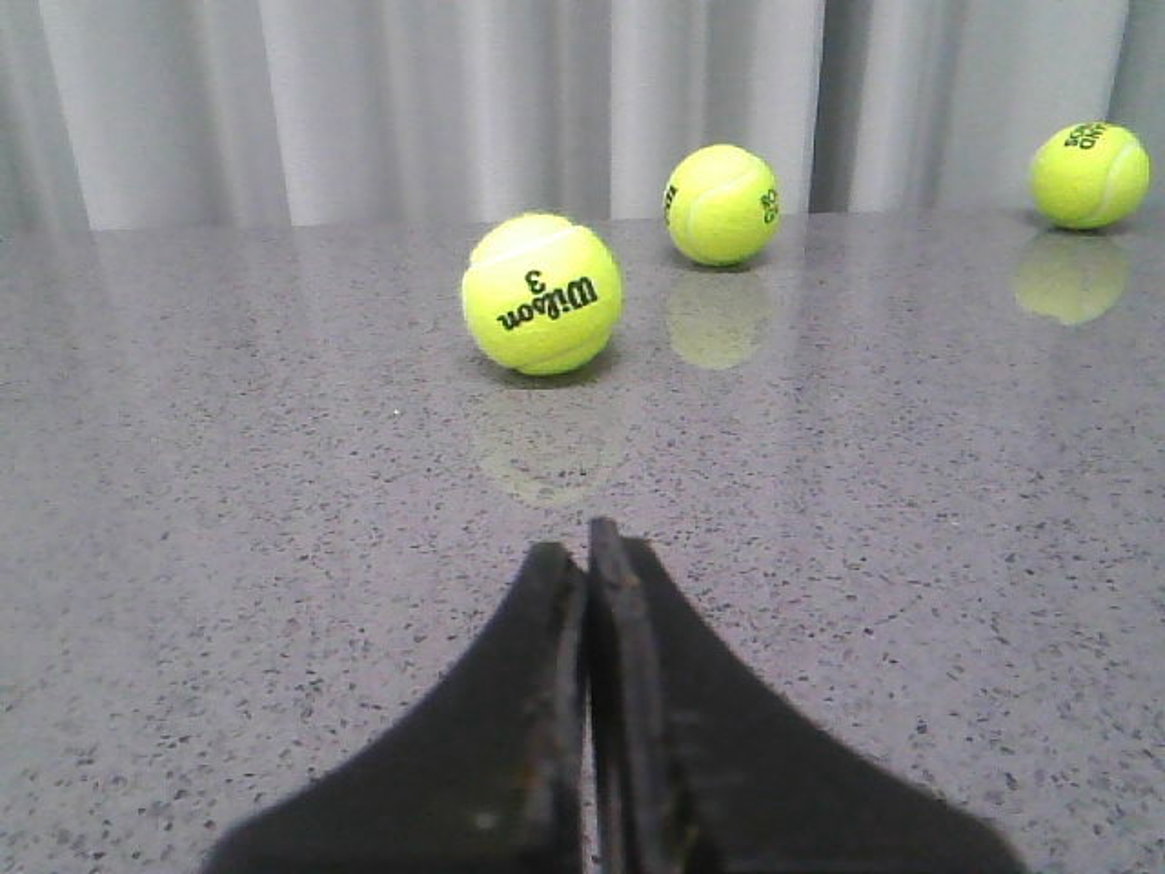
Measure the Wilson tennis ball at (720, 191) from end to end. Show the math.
Physical size: about 6.9 cm
Opposite edges: (720, 144), (720, 264)
Apparent size = 264 - 144 = 120 px
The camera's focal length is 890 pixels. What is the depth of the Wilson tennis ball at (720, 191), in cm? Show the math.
Distance = focal length * physical size / apparent size = 890 * 6.9 / 120 = 51.2 cm
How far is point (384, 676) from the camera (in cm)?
22.5
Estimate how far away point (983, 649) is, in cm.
22.7
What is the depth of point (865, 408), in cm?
35.7
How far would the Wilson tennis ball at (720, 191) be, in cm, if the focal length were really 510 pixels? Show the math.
Distance = focal length * physical size / apparent size = 510 * 6.9 / 120 = 29.3 cm
